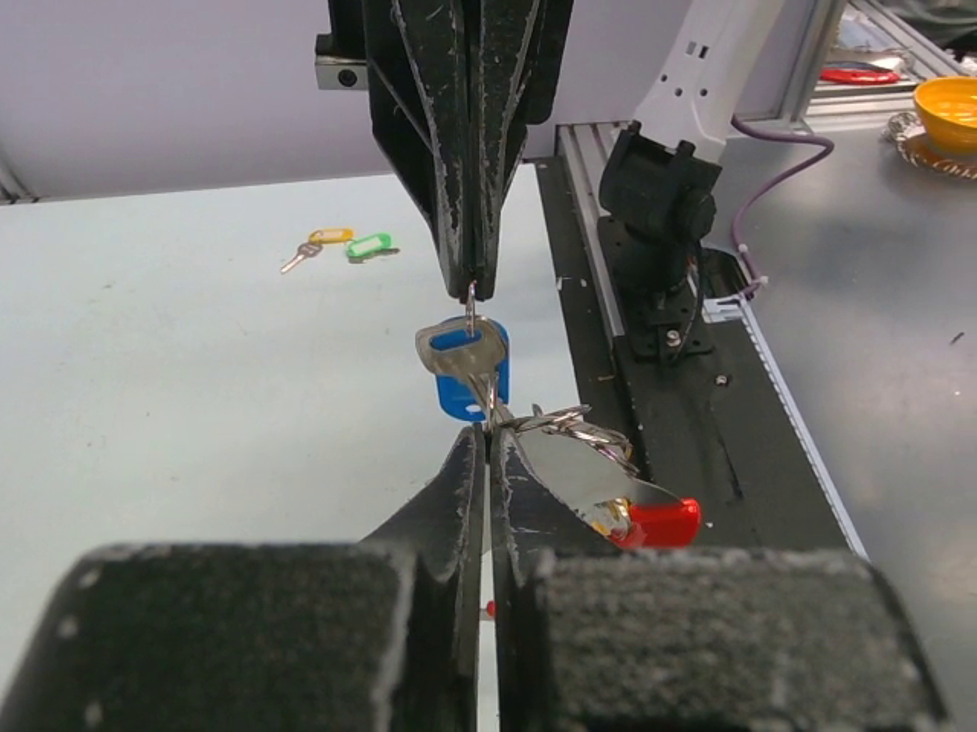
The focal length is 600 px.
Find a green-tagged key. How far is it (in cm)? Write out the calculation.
Position in the image: (368, 244)
Opposite edges: (345, 254), (391, 242)
Size in the image = √((391 − 345)² + (254 − 242)²) = 48 px
Real size ≈ 5.0 cm
Distance from the camera = focal length × real size ÷ size in the image = 600 × 5.0 ÷ 48 = 62.5 cm
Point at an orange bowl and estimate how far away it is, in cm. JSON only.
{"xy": [947, 107], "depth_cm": 69.6}
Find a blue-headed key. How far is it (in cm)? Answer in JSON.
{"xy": [461, 375], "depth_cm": 16.3}
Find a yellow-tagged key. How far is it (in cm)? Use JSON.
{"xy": [321, 241], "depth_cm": 64.6}
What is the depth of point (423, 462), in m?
0.46
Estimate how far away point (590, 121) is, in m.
0.78
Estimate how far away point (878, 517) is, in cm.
41.0
